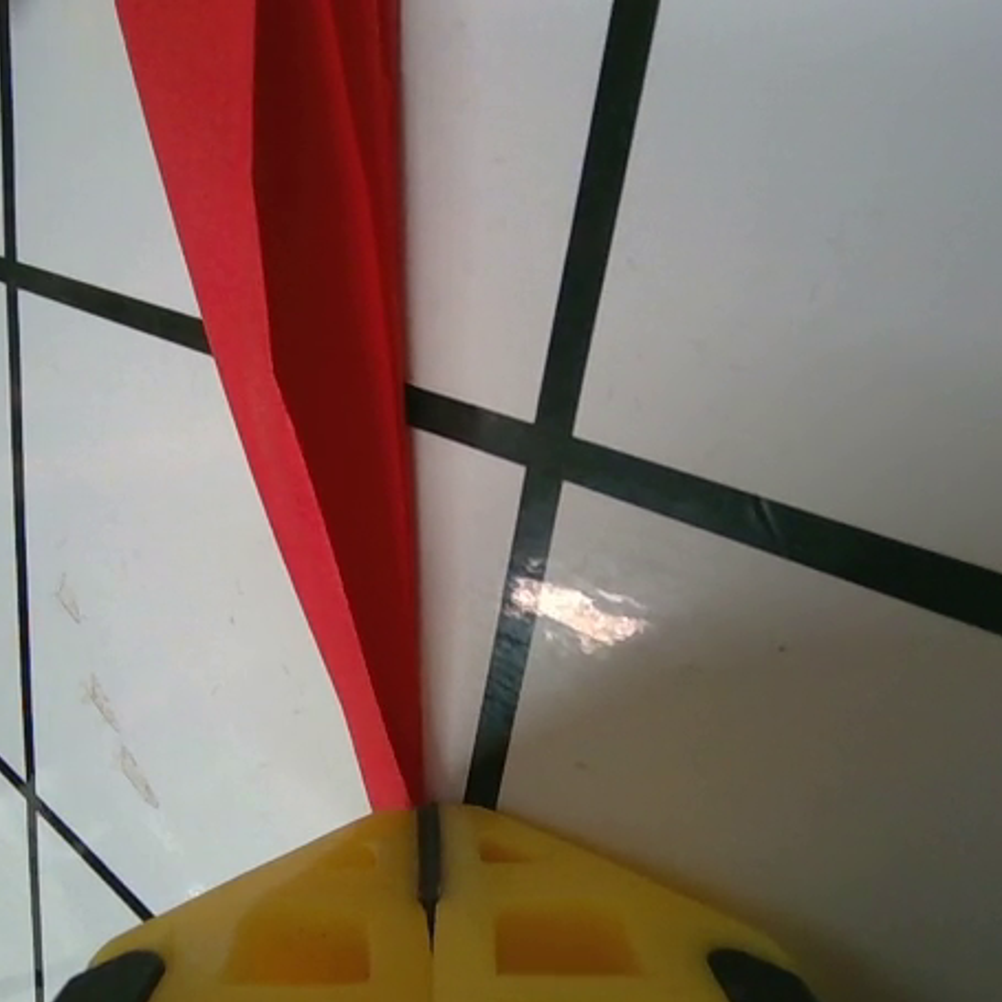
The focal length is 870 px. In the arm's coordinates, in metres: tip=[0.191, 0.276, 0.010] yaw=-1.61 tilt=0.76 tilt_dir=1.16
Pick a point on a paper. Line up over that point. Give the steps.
Paper: pixel (316, 331)
Where the gripper would land: (453, 845)
Offset right in the picture ≈ -0.008 m
Offset up in the picture ≈ 0.056 m
Picture right, in the arm's axes = (cos(yaw), sin(yaw)) = (cos(-1.61), sin(-1.61)) = (-0.039, -0.999)
Picture up, in the arm's axes = (-sin(yaw), cos(yaw)) = (0.999, -0.039)
Move = offset right × picture right + offset up × picture up = -0.008 × (-0.039, -0.999) + 0.056 × (0.999, -0.039) = (0.056, 0.006) m
New position = tip + move = (0.191, 0.276) + (0.056, 0.006) = (0.247, 0.282) m
Length of the move = √(0.056² + 0.006²) = 0.056 m
Lined up to begin with (within 0.02 m)? 0.056 ≥ 0.02, so no
